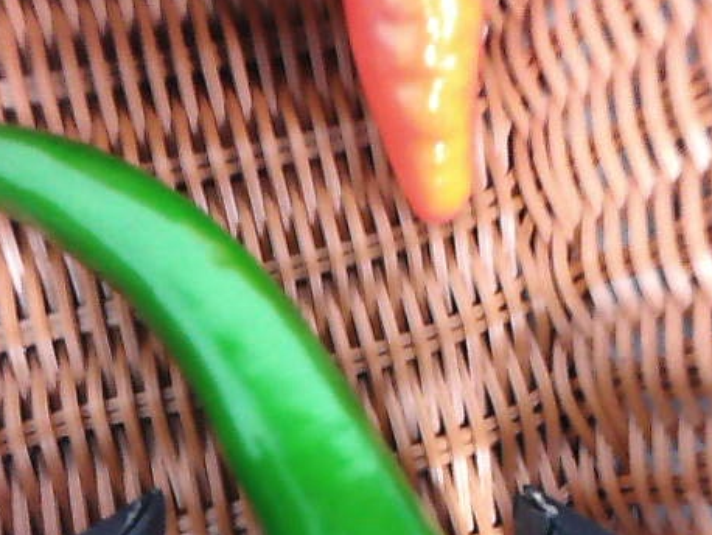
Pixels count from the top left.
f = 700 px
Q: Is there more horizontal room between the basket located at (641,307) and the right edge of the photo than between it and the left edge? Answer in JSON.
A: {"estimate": "no"}
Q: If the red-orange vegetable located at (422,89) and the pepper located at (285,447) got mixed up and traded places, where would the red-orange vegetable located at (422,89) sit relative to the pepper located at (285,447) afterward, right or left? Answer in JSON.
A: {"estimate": "left"}
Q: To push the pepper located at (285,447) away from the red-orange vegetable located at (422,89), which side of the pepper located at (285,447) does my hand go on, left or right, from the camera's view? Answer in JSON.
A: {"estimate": "right"}
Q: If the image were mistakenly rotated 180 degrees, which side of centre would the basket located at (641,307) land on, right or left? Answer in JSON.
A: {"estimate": "left"}
